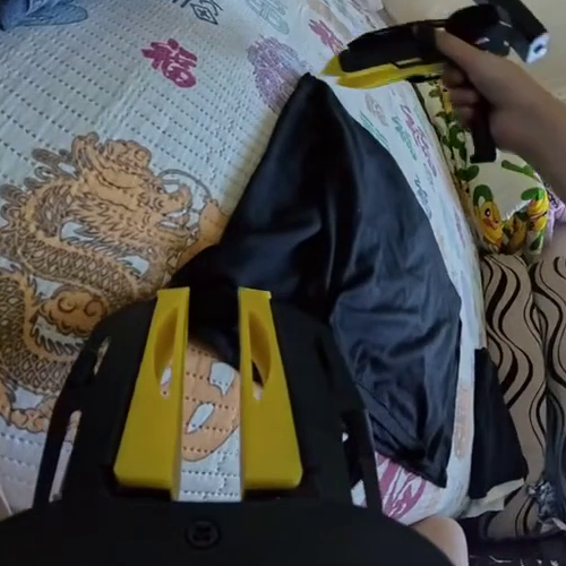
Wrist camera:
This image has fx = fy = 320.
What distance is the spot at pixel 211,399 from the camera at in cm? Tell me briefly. Roughly 16.0 cm from the viewpoint.
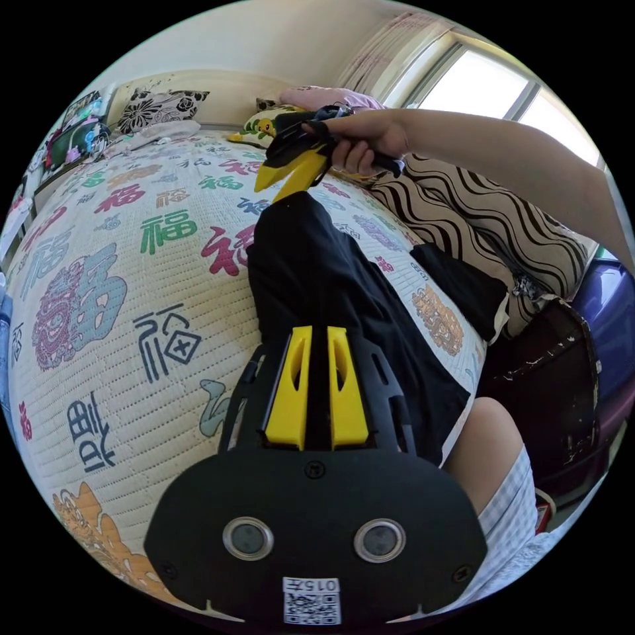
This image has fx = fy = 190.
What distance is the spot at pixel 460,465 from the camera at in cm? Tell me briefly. Roughly 19.2 cm from the viewpoint.
